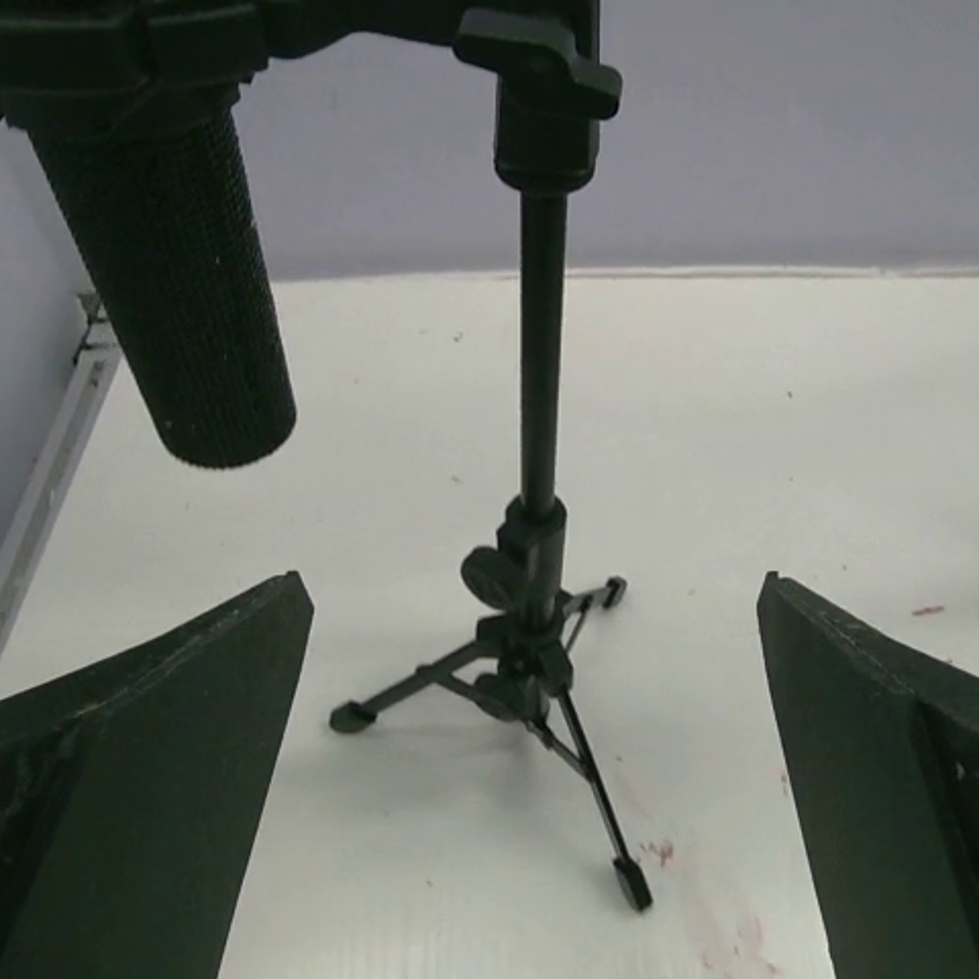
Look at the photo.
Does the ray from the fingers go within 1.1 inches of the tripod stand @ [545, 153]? No.
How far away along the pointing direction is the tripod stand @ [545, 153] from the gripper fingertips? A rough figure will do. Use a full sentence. Counting only the direction the gripper points, the tripod stand @ [545, 153] is ahead of the jaw tips by 0.07 metres.
